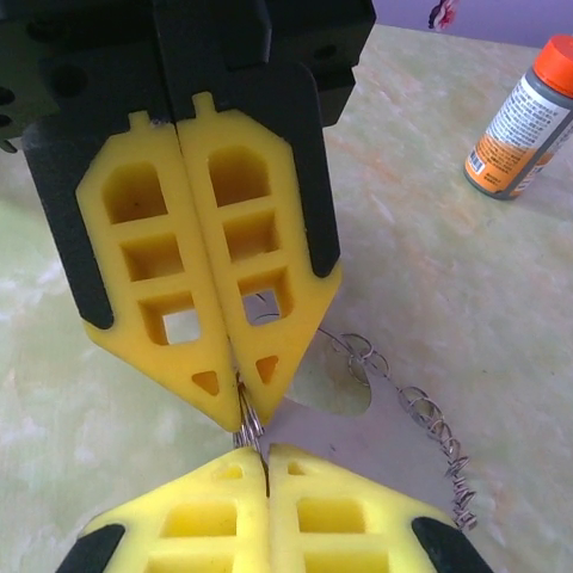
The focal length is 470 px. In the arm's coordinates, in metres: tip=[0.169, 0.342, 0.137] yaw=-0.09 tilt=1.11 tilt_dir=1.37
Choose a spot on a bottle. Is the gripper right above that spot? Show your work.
Bottle: at (536, 114)
Spot straight below the gripper: (201, 561)
Offset right in the image: about 0.205 m
Offset up in the image: about 0.262 m
Image right, in the arm's axes = (cos(yaw), sin(yaw)) = (cos(-0.09), sin(-0.09)) = (0.996, -0.090)
Image up, in the arm's axes = (-sin(yaw), cos(yaw)) = (0.090, 0.996)
Move = offset right * image right + offset up * image up = 0.205 * (0.996, -0.090) + 0.262 * (0.090, 0.996) = (0.228, 0.243) m
Target = tip + move = (0.169, 0.342) + (0.228, 0.243) = (0.397, 0.585) m
Length of the move = sqrt(0.228^2 + 0.243^2) = 0.333 m
Lined up (within 0.02 m)? 0.333 >= 0.02, so no
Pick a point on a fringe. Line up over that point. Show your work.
Fringe: at (417, 412)
Spot straight below the gripper: (201, 561)
Offset right in the image: about 0.110 m
Offset up in the image: about 0.071 m
Image right, in the arm's axes = (cos(yaw), sin(yaw)) = (cos(-0.09), sin(-0.09)) = (0.996, -0.090)
Image up, in the arm's axes = (-sin(yaw), cos(yaw)) = (0.090, 0.996)
Move = offset right * image right + offset up * image up = 0.110 * (0.996, -0.090) + 0.071 * (0.090, 0.996) = (0.116, 0.061) m
Target = tip + move = (0.169, 0.342) + (0.116, 0.061) = (0.285, 0.403) m
Length of the move = sqrt(0.116^2 + 0.061^2) = 0.131 m
Lined up to begin with (within 0.02 m)? 0.131 >= 0.02, so no
